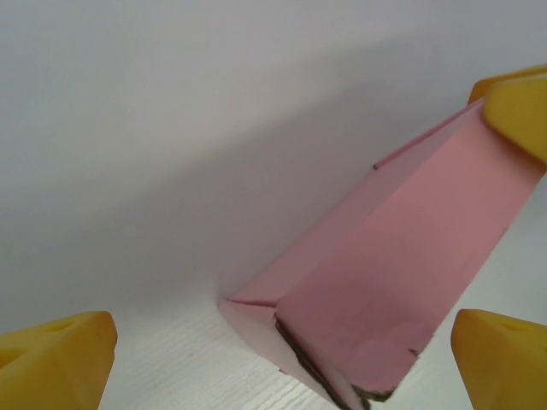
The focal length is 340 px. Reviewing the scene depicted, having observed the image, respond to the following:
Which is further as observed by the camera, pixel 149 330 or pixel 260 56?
pixel 260 56

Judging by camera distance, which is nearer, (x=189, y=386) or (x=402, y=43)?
(x=189, y=386)

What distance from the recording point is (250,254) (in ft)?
0.670

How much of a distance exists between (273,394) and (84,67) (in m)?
0.220

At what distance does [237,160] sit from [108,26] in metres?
0.114

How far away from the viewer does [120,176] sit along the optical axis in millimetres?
189

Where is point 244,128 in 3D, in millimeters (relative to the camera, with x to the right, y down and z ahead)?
(-17, -50, 221)

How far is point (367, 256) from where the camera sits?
0.338 ft

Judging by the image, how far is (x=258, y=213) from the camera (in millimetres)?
212

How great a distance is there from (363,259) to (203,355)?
123mm

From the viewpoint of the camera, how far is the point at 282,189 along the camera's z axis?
0.221 m

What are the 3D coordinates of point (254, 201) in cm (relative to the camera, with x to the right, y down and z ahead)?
(-1.1, -0.2, 21.3)

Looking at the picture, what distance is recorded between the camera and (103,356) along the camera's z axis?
0.089 metres

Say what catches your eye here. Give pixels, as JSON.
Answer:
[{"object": "box", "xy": [402, 282]}]

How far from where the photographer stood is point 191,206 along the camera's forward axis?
0.199 meters

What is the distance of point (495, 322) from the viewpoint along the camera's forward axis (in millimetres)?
79

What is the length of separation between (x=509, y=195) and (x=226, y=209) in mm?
142

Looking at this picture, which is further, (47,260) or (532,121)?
(47,260)
